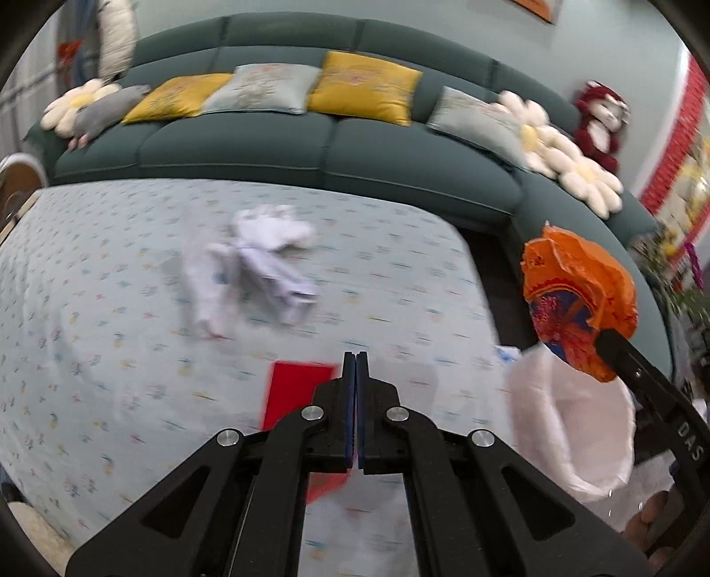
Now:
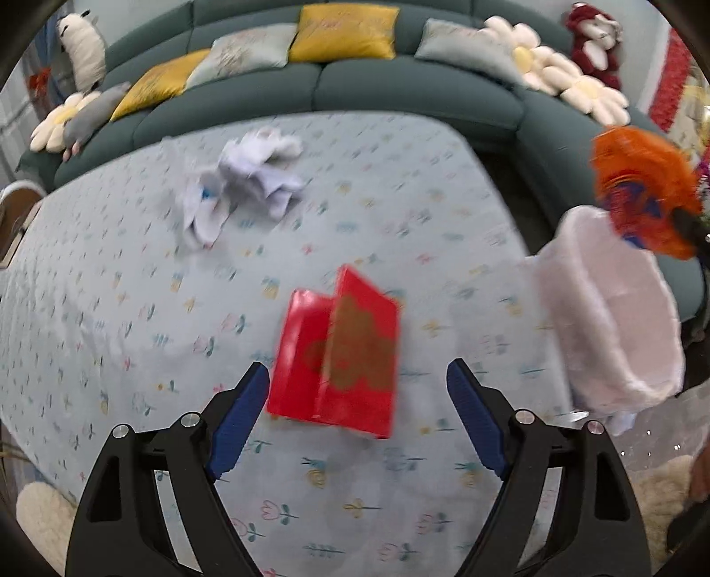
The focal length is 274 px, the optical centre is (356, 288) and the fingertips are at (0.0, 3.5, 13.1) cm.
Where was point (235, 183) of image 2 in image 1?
[247, 273]
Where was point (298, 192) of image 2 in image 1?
[310, 298]
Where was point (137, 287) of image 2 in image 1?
[142, 358]
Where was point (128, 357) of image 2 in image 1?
[135, 432]
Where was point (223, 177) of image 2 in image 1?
[237, 264]
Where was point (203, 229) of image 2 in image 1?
[214, 319]
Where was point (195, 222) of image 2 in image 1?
[207, 308]
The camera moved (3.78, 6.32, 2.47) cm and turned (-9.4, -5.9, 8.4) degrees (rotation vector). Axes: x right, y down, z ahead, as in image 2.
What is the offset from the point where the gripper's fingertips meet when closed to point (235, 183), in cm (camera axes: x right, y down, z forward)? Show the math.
Match in image 1: (247, 273)
Lens distortion: too large to triangulate
Depth: about 26.1 cm
Right of the camera: about -13.1 cm
Down from the camera: about -11.5 cm
Offset = (right, down, depth) - fingertips = (-13.1, -11.5, 26.1) - (0.0, 3.5, 13.1) = (-13.1, -15.0, 13.0) cm
Between the fingers? no
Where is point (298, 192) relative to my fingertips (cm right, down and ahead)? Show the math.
Match in image 1: (310, 298)
Lens distortion: too large to triangulate
Depth: about 25.7 cm
Right of the camera: about -5.8 cm
Down from the camera: about -9.5 cm
Offset = (right, down, depth) - fingertips = (-5.8, -9.5, 25.7) - (0.0, 3.5, 13.1) = (-5.8, -13.0, 12.6) cm
Between the fingers? no
